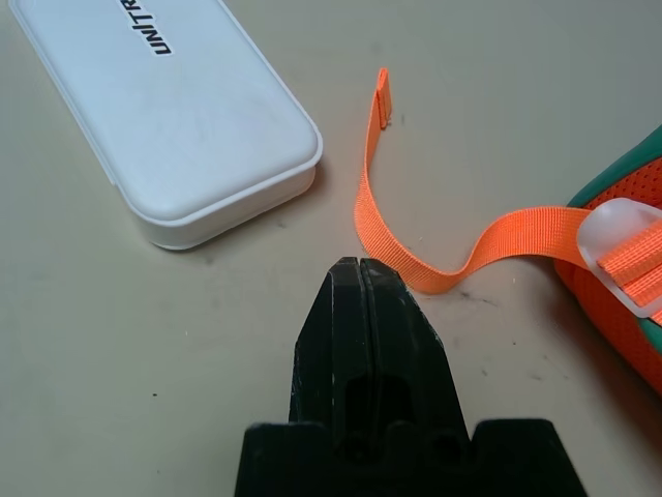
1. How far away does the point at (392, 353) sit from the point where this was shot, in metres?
I'd estimate 0.082 m.
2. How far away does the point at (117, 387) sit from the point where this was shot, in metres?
I'd estimate 0.153 m.
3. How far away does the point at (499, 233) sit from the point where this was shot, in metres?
I'd estimate 0.210 m.
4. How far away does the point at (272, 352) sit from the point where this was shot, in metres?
I'd estimate 0.170 m.
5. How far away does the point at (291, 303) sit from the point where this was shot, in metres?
I'd estimate 0.181 m.
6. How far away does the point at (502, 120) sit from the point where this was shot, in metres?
I'd estimate 0.255 m.
